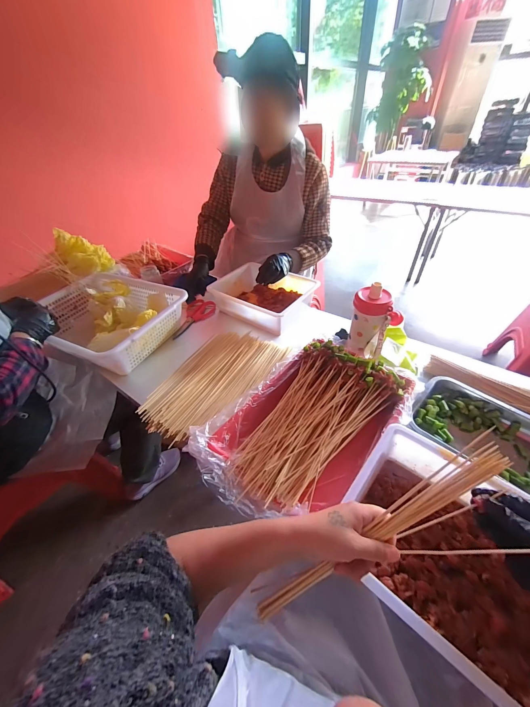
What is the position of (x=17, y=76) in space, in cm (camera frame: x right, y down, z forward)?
(-109.1, -122.3, 116.2)

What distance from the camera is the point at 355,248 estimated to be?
2371mm

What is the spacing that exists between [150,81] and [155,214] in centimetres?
77.5

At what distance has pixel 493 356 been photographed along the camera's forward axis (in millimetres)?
1514

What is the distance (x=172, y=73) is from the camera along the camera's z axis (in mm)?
1709

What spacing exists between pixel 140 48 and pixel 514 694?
9.036 ft

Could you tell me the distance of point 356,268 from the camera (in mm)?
2359

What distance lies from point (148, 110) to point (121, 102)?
0.583 ft

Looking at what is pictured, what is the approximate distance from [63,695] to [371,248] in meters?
2.64

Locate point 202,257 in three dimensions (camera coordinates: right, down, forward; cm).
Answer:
(-23.0, -35.1, 96.4)

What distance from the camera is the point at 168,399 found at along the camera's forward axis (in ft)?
2.12

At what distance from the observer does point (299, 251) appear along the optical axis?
0.97m

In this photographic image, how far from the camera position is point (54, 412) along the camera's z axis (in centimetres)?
69.9

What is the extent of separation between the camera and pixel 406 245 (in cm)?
209.6

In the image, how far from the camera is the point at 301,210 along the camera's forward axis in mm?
990

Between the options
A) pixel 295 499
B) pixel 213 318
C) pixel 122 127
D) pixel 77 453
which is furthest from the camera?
pixel 122 127

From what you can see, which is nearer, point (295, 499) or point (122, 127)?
point (295, 499)

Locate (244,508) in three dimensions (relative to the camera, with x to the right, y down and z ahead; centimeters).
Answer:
(-3.4, 25.8, 43.9)

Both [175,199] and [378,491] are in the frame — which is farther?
[175,199]

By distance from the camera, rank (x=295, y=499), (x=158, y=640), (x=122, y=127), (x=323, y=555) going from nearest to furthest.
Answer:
(x=158, y=640) → (x=323, y=555) → (x=295, y=499) → (x=122, y=127)

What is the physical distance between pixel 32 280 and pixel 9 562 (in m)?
0.93

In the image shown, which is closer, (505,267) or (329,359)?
(329,359)

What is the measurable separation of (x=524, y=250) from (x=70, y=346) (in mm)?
2364
